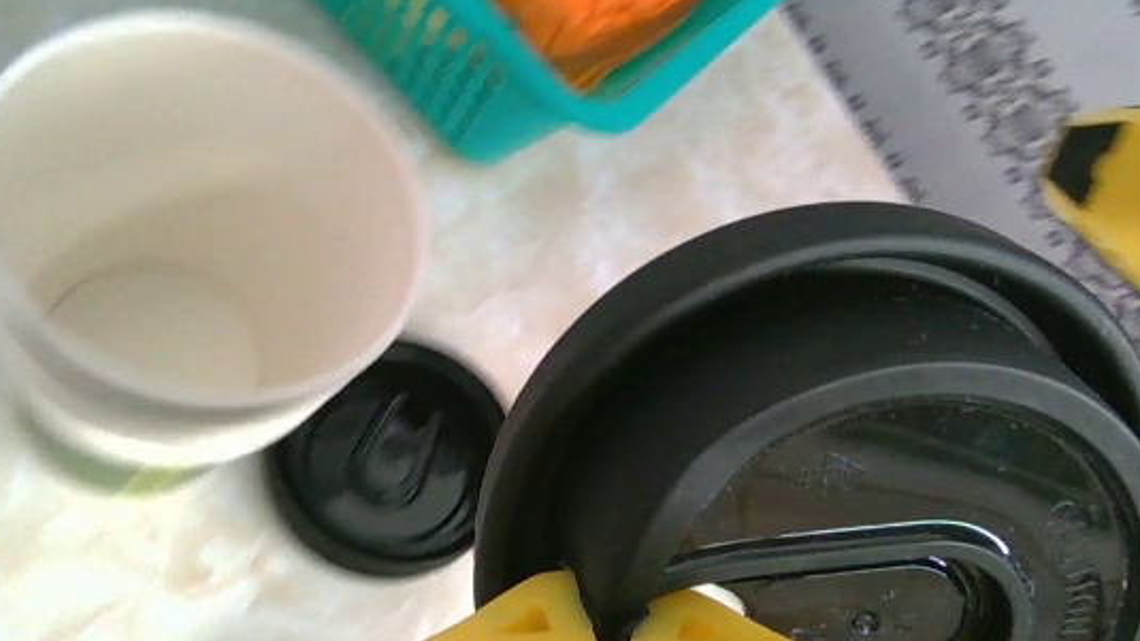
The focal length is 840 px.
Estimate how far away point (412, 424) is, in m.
0.32
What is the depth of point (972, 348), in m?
0.08
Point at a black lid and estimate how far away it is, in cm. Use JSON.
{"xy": [378, 475], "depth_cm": 30.8}
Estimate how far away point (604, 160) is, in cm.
46.6
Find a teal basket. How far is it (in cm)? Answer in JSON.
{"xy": [486, 88], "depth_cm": 35.2}
